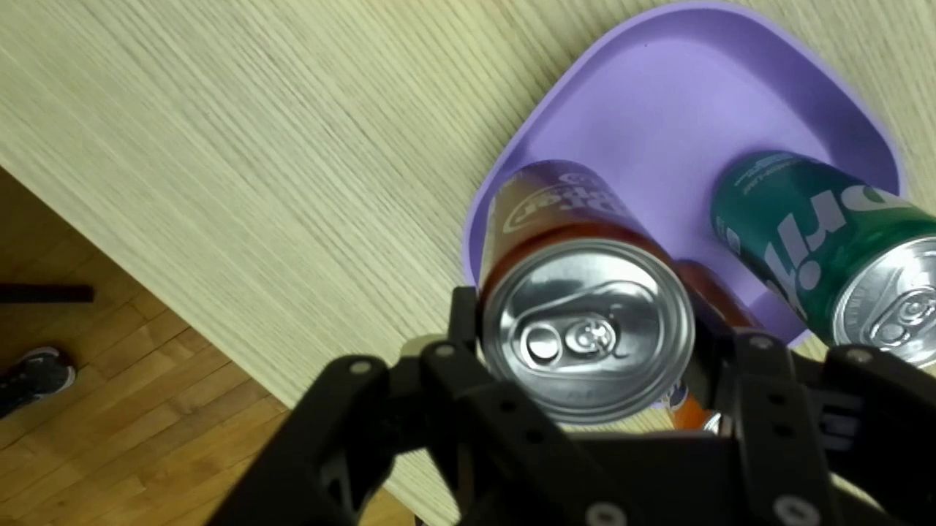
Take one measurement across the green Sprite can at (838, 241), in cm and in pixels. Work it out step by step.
Physical span ≈ 6.1 cm
Endpoints: (802, 321), (865, 182)
Span in pixels = √((865 - 802)² + (321 - 182)²) = 153 px
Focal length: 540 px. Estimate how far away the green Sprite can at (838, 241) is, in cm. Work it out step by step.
Distance from the camera = focal length · physical span / span in pixels = 540 · 6.1 / 153 = 21.5 cm
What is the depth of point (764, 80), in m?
0.243
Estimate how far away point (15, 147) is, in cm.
27.3
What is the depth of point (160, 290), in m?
0.307
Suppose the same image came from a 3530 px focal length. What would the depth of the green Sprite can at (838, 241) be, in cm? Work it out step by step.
Distance from the camera = focal length · physical span / span in pixels = 3530 · 6.1 / 153 = 140.7 cm
